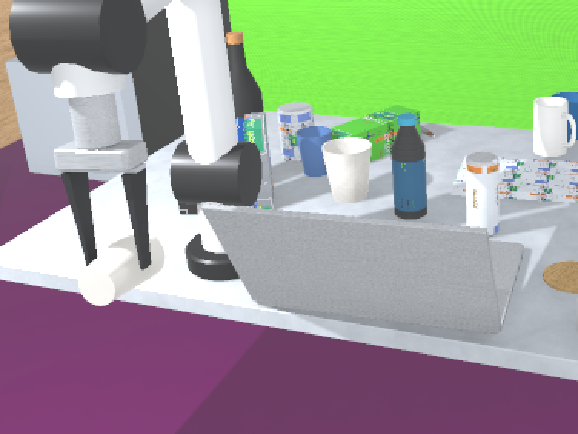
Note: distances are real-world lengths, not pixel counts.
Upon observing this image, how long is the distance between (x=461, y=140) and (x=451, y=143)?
0.095ft

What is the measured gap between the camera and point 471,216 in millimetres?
1313

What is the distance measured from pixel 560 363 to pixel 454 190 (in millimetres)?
517

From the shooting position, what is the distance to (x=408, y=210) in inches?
55.25

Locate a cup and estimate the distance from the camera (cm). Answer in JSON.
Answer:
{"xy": [348, 168], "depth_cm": 145.5}

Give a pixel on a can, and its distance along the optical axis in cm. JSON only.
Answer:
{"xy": [291, 125], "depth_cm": 166.8}

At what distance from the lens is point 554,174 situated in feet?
4.866

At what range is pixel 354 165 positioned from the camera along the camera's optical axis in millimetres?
1452

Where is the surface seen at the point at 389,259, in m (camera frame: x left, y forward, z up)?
(-0.124, 1.006, -0.052)

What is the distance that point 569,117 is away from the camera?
5.068 ft

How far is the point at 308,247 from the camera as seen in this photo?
1.040 m

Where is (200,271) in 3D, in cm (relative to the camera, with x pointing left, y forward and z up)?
(13.5, 128.9, -8.3)

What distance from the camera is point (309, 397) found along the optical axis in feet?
6.713

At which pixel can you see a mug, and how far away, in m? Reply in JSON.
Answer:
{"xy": [552, 126], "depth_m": 1.572}

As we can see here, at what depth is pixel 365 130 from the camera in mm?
1638
